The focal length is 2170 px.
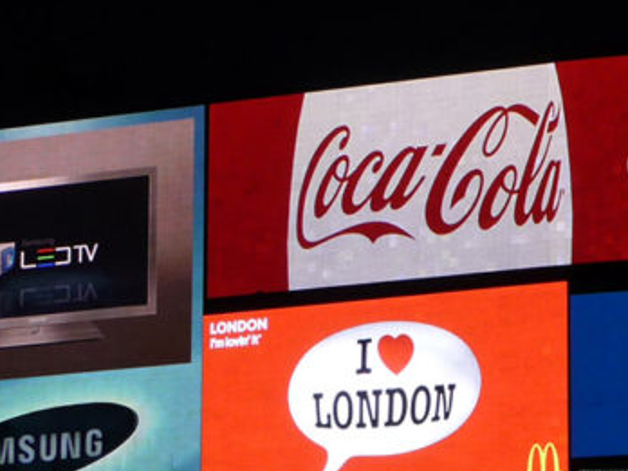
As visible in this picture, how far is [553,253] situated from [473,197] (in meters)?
2.04

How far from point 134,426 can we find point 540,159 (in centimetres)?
1020

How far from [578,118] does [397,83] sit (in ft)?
13.4

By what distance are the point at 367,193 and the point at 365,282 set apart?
1936mm

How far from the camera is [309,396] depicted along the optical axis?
43717 mm

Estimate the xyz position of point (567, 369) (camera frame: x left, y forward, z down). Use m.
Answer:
(-4.85, 41.37, 2.55)

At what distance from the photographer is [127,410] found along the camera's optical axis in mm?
45937

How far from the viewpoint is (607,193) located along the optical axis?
42.6 meters

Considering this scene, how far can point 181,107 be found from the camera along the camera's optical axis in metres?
47.7

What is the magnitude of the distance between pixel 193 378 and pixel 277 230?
139 inches

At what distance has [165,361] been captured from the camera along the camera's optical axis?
45.7m

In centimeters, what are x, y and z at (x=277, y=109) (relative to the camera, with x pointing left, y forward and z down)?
(77, 4648, -267)

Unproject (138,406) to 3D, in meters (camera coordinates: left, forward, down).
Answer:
(3.67, 45.83, 3.59)

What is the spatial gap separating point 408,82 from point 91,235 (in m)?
7.89

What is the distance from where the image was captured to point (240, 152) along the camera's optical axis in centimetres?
4637

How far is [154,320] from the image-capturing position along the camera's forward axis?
152 ft

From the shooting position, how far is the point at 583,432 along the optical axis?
4134 centimetres

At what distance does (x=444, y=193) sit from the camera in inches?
1728
